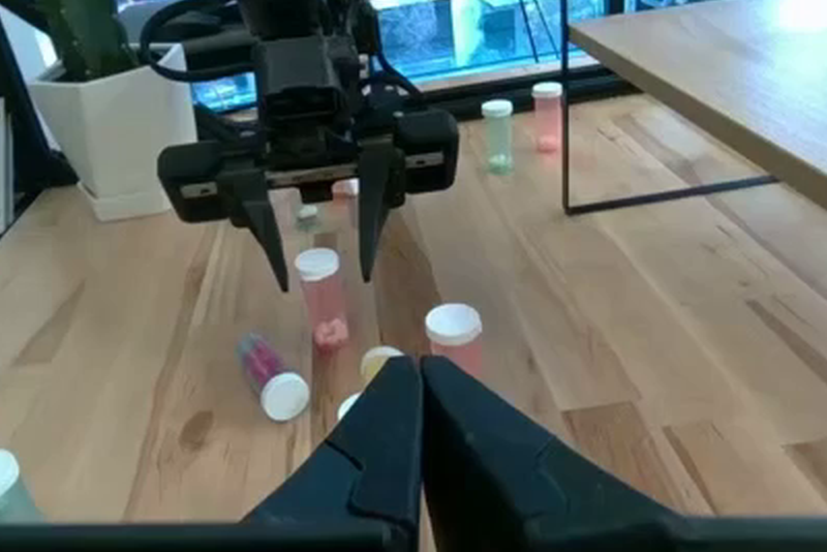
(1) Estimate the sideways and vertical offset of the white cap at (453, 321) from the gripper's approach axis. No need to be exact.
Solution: right by 3 cm, down by 8 cm
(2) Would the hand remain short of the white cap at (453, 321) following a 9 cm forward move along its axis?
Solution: yes
